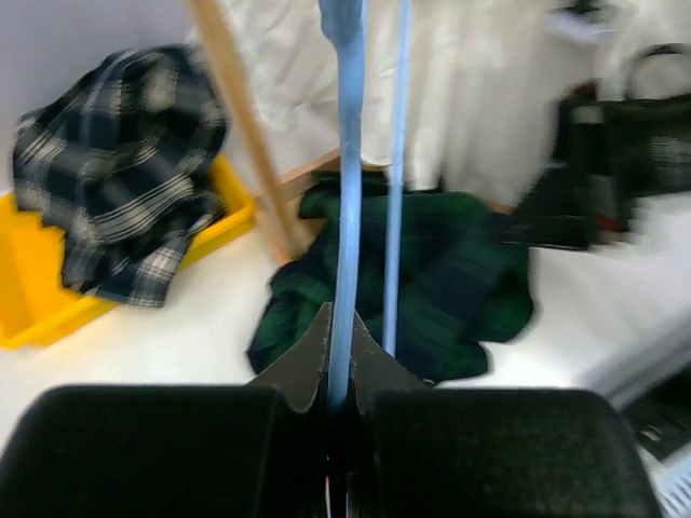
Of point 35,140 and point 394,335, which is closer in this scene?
point 394,335

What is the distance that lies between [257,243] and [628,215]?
493mm

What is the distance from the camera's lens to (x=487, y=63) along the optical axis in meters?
0.334

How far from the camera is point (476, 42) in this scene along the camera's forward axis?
32.8cm

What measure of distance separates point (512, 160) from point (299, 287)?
26.3 centimetres

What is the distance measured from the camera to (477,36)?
32.4cm

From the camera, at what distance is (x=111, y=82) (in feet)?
1.656

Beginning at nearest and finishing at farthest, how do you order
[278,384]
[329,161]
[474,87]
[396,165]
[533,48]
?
[278,384] < [533,48] < [474,87] < [396,165] < [329,161]

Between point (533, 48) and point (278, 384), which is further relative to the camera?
point (533, 48)

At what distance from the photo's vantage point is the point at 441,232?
0.385 meters

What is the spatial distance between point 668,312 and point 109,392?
0.690 meters

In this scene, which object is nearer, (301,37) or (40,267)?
(301,37)

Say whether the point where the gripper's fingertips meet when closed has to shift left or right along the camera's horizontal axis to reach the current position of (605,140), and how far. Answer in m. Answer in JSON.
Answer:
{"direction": "right", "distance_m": 0.148}

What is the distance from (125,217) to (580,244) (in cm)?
51.8

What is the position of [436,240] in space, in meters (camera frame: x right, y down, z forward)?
(0.083, -0.021, 0.389)

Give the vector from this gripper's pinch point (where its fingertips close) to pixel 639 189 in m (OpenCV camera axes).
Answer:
(0.167, -0.061, 0.086)

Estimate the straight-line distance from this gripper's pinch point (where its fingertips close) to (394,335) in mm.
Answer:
246

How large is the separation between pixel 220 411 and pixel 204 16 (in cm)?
28.9

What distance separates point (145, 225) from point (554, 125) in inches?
19.61

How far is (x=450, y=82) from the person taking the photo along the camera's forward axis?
1.195 feet

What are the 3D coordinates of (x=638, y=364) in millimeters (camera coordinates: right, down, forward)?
(372, 129, 531)

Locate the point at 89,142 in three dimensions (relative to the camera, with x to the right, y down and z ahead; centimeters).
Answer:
(-31.6, -14.7, 51.0)

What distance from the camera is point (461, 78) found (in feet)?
1.172

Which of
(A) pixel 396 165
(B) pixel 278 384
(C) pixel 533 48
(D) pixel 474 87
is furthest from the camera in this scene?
(A) pixel 396 165

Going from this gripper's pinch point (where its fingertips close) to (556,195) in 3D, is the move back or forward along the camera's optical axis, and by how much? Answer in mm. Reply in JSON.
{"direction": "forward", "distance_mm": 128}

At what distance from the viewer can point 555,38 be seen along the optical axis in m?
0.289

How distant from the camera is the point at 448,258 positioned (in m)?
0.358
